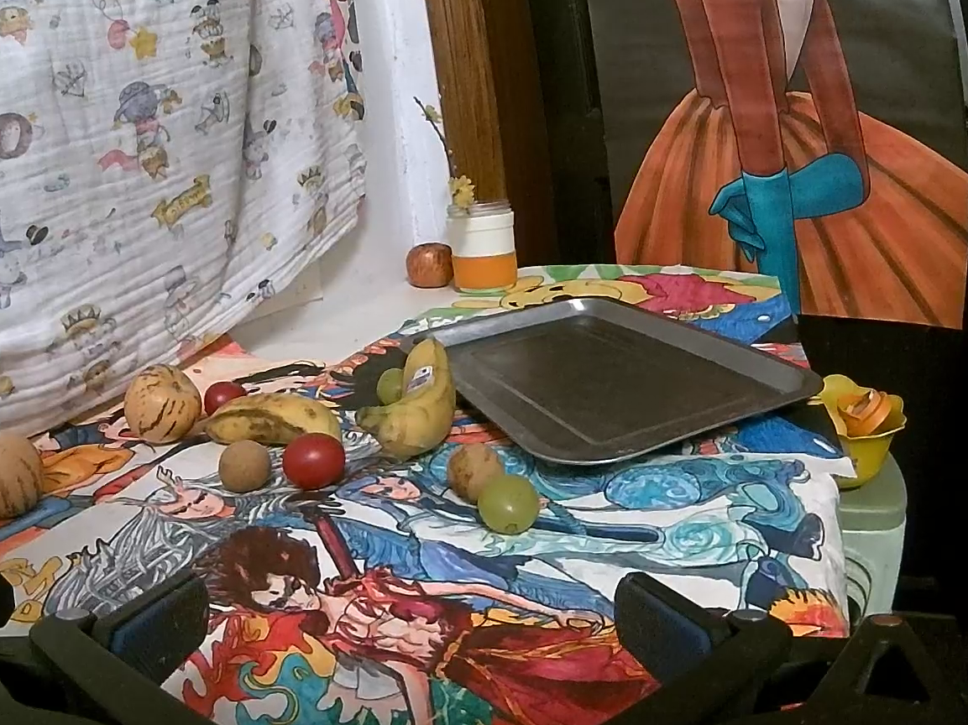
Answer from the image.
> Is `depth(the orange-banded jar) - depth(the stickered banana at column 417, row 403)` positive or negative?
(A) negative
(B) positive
(B)
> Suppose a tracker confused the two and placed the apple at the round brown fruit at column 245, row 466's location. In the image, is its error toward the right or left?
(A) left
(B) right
(A)
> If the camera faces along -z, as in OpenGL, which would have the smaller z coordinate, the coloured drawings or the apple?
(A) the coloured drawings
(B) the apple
(B)
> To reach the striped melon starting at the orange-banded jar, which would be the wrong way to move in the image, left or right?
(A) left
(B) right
(B)
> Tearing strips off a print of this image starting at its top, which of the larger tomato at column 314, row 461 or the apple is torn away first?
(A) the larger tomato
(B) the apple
(B)
